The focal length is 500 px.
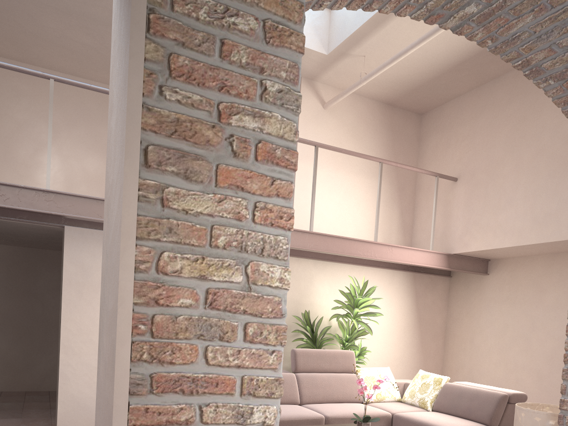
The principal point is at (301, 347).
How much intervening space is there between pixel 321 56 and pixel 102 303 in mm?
5365

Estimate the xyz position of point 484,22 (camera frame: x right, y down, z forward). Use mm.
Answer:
(731, -1295, 2004)

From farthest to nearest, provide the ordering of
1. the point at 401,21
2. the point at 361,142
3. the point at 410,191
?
1. the point at 410,191
2. the point at 361,142
3. the point at 401,21

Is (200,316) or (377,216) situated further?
(377,216)

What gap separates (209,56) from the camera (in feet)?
4.07

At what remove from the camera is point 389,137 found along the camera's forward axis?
22.6 feet

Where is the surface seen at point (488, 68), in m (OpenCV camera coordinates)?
(2.15, -3.19, 5.74)

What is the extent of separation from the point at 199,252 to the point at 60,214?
12.2 feet

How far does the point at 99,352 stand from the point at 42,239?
5393mm

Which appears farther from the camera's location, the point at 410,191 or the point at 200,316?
the point at 410,191

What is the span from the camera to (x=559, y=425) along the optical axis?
2.58 meters

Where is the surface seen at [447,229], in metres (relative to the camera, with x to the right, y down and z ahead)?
(1.92, -1.55, 6.59)

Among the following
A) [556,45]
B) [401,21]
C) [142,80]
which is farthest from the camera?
[401,21]

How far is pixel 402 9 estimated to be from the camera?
190cm

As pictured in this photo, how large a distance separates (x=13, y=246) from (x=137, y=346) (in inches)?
271

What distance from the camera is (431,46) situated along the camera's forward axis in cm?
538

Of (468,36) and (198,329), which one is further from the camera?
(468,36)

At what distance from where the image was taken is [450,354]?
7401 millimetres

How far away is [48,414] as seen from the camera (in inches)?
225

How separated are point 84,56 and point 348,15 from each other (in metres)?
3.20

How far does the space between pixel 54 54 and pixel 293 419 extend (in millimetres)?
5312

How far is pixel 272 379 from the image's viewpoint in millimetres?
1386

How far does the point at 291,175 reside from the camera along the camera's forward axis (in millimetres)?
1372
